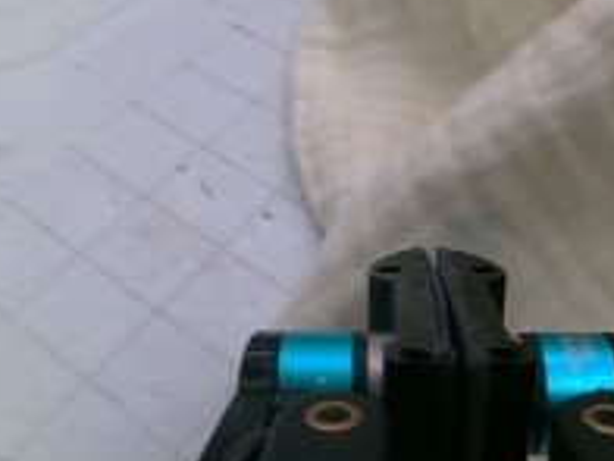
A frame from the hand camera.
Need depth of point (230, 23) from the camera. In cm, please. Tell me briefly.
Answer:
Roughly 19.9 centimeters.
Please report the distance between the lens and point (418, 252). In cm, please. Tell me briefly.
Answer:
10.9 centimeters.
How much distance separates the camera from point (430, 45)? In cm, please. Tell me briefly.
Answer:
Approximately 18.1 centimeters.
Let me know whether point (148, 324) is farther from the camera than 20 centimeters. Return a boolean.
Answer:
False
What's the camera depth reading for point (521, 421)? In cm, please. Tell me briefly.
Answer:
Point (521, 421) sits about 7.5 centimeters away.
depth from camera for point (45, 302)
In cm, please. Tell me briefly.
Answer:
About 14.6 centimeters from the camera.
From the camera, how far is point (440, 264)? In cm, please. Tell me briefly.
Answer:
Depth: 10.9 centimeters.
